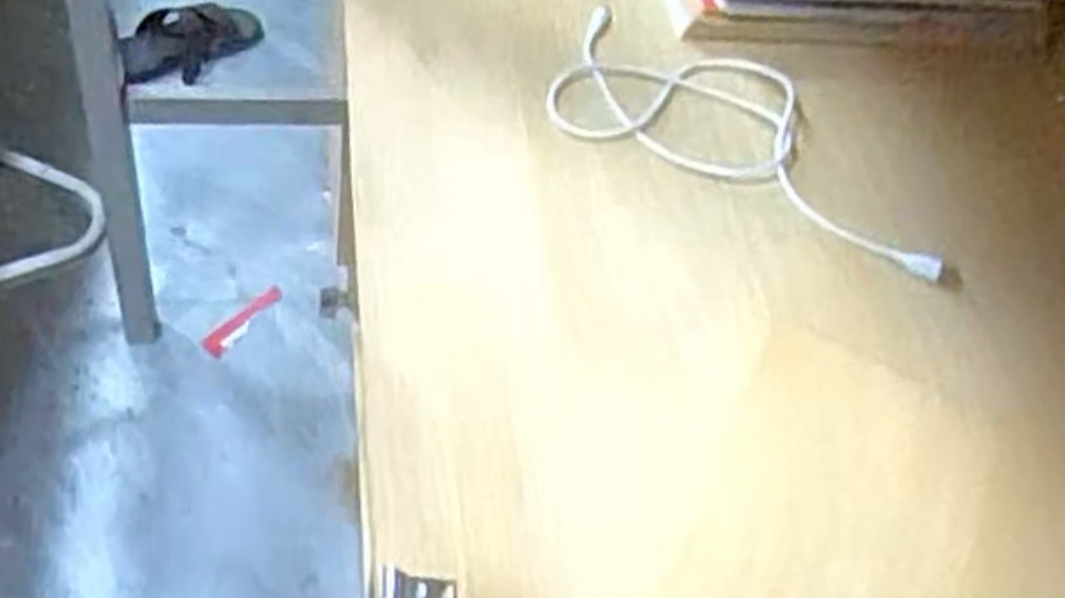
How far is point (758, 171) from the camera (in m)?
0.859
